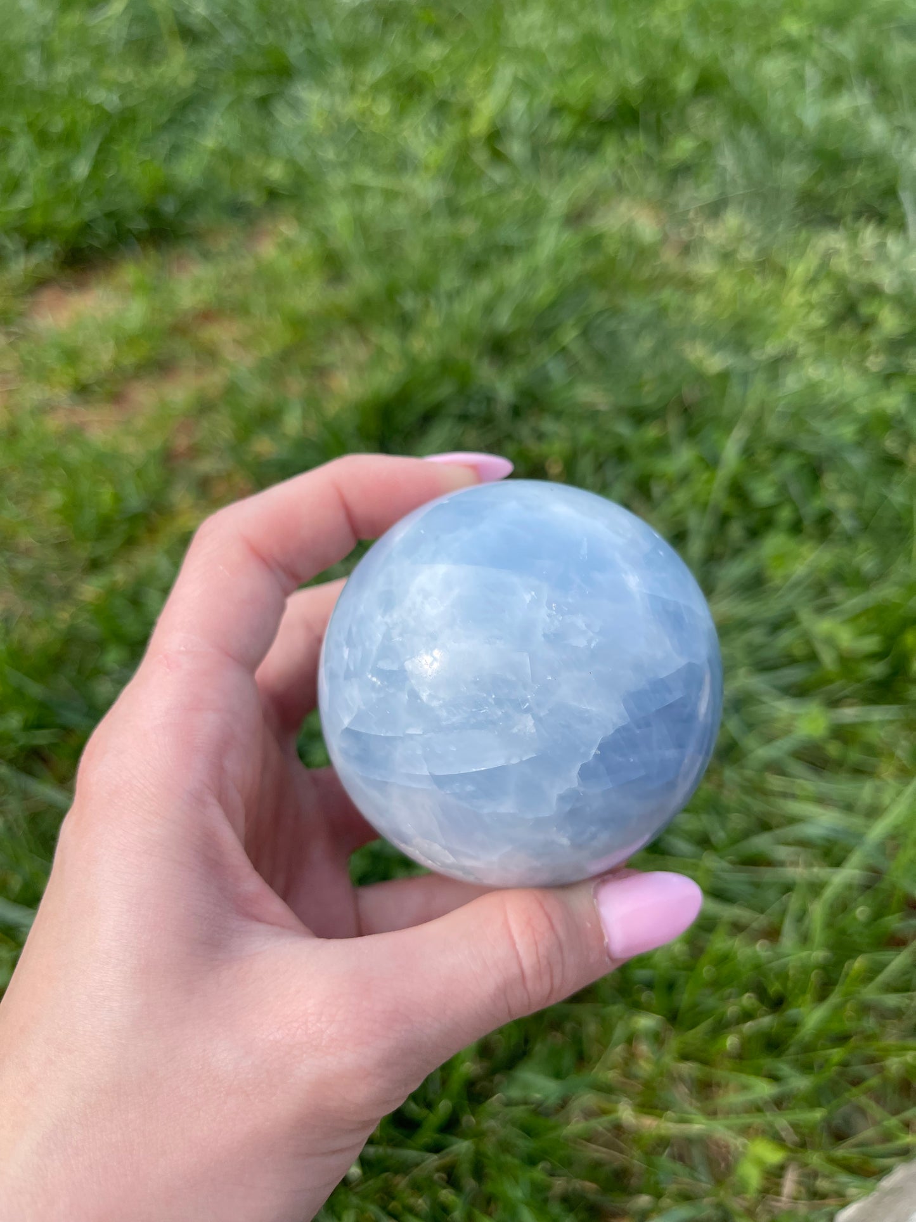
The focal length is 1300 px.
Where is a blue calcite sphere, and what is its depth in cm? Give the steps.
Location: (520, 686)
Endpoints: (462, 876), (579, 491)
Size in pixels = √((579 - 462)² + (876 - 491)²) = 402 px
True size ≈ 6.7 cm
Depth = focal length · true size / size in pixels = 1300 · 6.7 / 402 = 21.7 cm
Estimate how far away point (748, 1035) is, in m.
0.27
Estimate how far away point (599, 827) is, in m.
0.21
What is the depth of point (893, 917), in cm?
27.7
